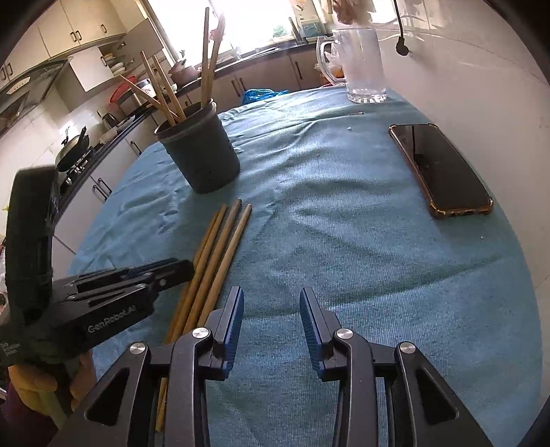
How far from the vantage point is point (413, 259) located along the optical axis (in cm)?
13.5

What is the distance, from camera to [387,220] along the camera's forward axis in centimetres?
16.4

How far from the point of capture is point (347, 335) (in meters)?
0.073

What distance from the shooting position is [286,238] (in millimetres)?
184

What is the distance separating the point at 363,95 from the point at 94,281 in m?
0.472

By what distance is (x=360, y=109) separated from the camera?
307mm

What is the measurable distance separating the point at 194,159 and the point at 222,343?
0.211 meters

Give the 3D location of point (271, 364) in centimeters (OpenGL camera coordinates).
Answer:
(-0.2, -9.3, -11.8)

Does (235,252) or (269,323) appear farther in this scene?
(235,252)

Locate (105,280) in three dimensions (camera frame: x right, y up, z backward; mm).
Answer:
(-144, -46, -134)

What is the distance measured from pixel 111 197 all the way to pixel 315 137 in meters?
0.492

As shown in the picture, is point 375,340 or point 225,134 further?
point 225,134

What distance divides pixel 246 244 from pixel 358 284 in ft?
0.339

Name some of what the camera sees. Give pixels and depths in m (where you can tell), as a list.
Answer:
- clear glass mug (361, 64)
- black phone (441, 168): 0.170 m

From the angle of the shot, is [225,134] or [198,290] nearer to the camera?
[198,290]

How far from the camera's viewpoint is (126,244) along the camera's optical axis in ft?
0.856

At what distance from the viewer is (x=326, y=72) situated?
339 millimetres

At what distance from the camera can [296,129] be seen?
11.93 inches
